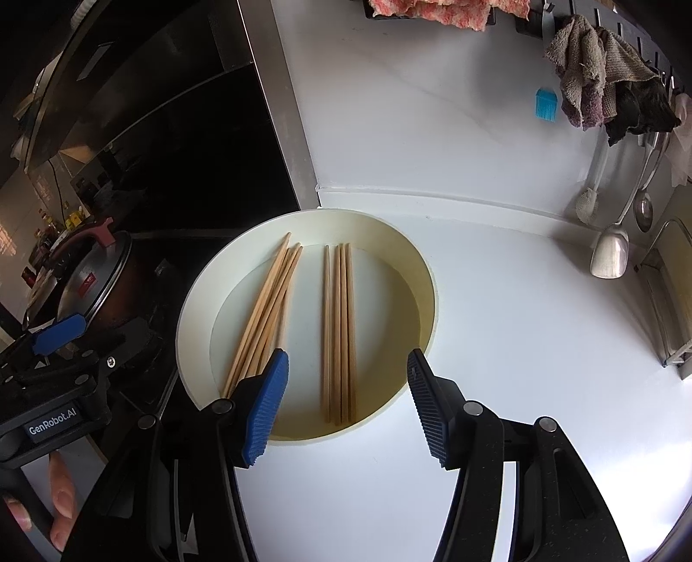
Straight-line distance, the point at x=381, y=276 to the round tray near x=195, y=311: 24 cm.
Between the round tray near x=195, y=311 and the point at x=307, y=499, the one lying at greater depth is the round tray near x=195, y=311.
From the lens, the point at x=380, y=214 is about 45 cm away.
